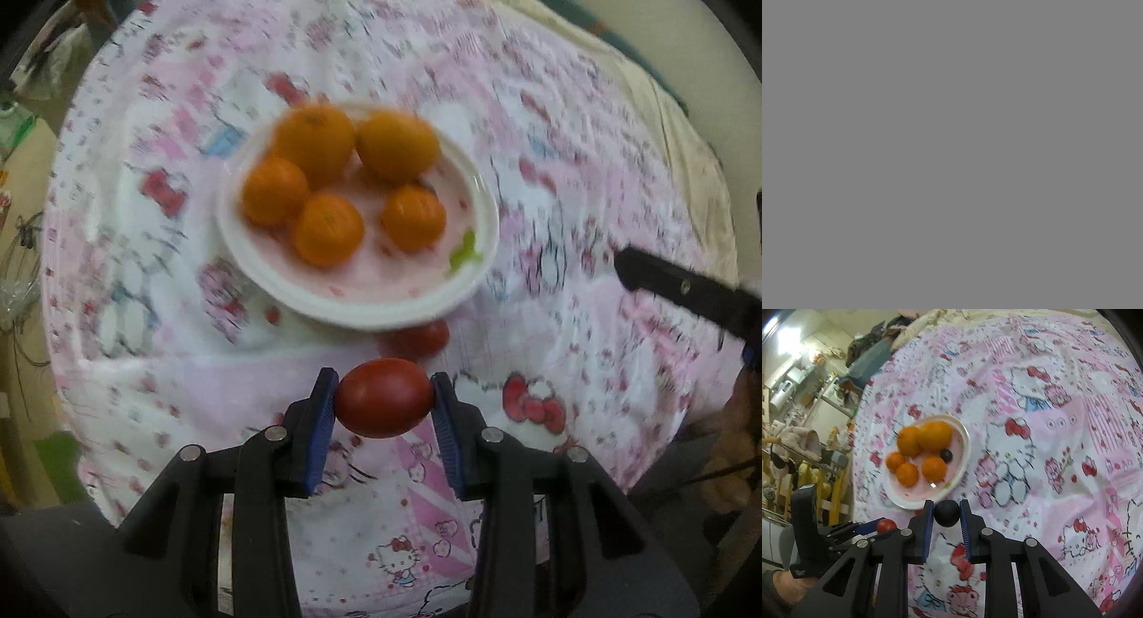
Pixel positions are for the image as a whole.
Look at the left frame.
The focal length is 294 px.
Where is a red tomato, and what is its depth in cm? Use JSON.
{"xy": [383, 396], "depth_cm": 10.1}
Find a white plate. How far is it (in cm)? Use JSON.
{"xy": [469, 290], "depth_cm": 17.4}
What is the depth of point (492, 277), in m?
0.203
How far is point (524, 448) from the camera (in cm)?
6.8
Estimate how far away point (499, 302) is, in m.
0.199
